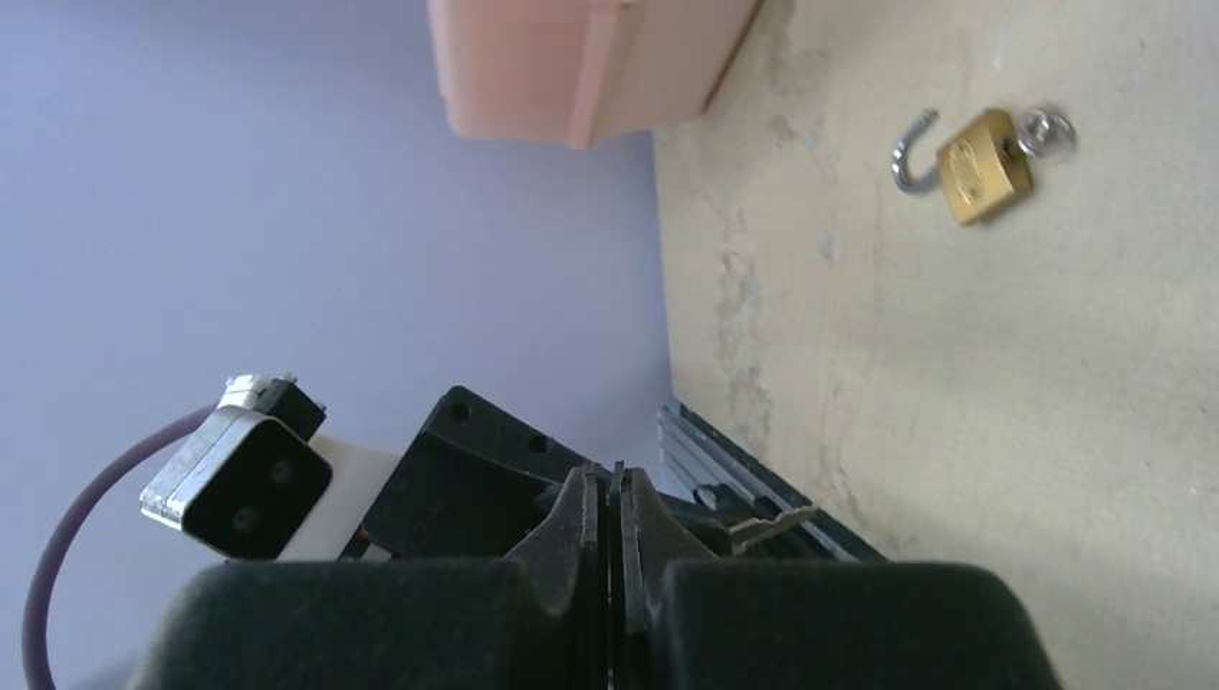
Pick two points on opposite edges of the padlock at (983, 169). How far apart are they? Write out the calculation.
Real size ≈ 4.2 cm
Edge pixels: (982, 112), (985, 219)
Size in the image = sqrt((985 - 982)^2 + (219 - 112)^2) = 107 px
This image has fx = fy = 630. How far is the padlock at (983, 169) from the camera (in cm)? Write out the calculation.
Distance from the camera = focal length * real size / size in the image = 630 * 4.2 / 107 = 24.7 cm
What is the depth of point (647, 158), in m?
0.72
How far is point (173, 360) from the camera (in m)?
0.63
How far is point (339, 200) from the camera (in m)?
0.65
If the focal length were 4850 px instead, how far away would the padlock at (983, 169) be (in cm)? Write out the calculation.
Distance from the camera = focal length * real size / size in the image = 4850 * 4.2 / 107 = 190.4 cm
